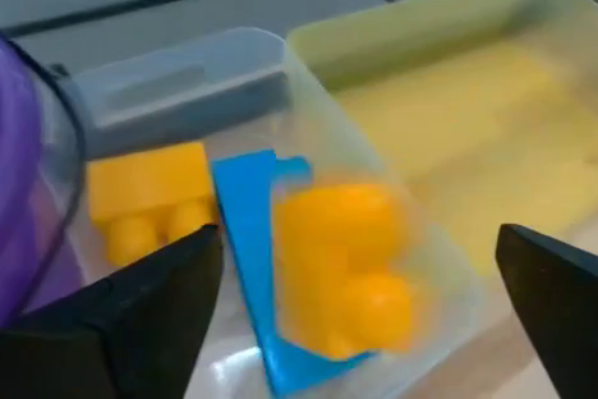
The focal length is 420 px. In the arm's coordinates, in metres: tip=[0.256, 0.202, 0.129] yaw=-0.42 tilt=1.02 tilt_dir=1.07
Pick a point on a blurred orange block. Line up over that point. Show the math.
Blurred orange block: pixel (340, 267)
Spot straight below the gripper: (336, 326)
Error right in the image ≈ 0.001 m
Error up in the image ≈ 0.021 m
Image right, in the arm's axes = (cos(yaw), sin(yaw)) = (cos(-0.42), sin(-0.42)) = (0.913, -0.408)
Image up, in the arm's axes = (-sin(yaw), cos(yaw)) = (0.408, 0.913)
Move = error right · image right + error up · image up = 0.001 · (0.913, -0.408) + 0.021 · (0.408, 0.913) = (0.009, 0.019) m
Target = tip + move = (0.256, 0.202) + (0.009, 0.019) = (0.265, 0.221) m
Length of the move = √(0.009² + 0.019²) = 0.021 m
Already lined up (within 0.02 m)? 0.021 ≥ 0.02, so no
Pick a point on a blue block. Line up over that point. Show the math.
Blue block: pixel (253, 215)
Spot straight below the gripper: (336, 326)
Error right in the image ≈ -0.040 m
Error up in the image ≈ 0.065 m
Image right, in the arm's axes = (cos(yaw), sin(yaw)) = (cos(-0.42), sin(-0.42)) = (0.913, -0.408)
Image up, in the arm's axes = (-sin(yaw), cos(yaw)) = (0.408, 0.913)
Move = error right · image right + error up · image up = -0.040 · (0.913, -0.408) + 0.065 · (0.408, 0.913) = (-0.010, 0.076) m
Target = tip + move = (0.256, 0.202) + (-0.010, 0.076) = (0.246, 0.278) m
Length of the move = √((-0.010)² + 0.076²) = 0.077 m
Already lined up (within 0.02 m)? 0.077 ≥ 0.02, so no
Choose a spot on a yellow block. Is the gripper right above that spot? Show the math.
Yellow block: pixel (148, 195)
Spot straight below the gripper: (336, 326)
Error right in the image ≈ -0.096 m
Error up in the image ≈ 0.072 m
Image right, in the arm's axes = (cos(yaw), sin(yaw)) = (cos(-0.42), sin(-0.42)) = (0.913, -0.408)
Image up, in the arm's axes = (-sin(yaw), cos(yaw)) = (0.408, 0.913)
Move = error right · image right + error up · image up = -0.096 · (0.913, -0.408) + 0.072 · (0.408, 0.913) = (-0.058, 0.105) m
Target = tip + move = (0.256, 0.202) + (-0.058, 0.105) = (0.198, 0.307) m
Length of the move = √((-0.058)² + 0.105²) = 0.120 m
Lined up (within 0.02 m)? 0.120 ≥ 0.02, so no
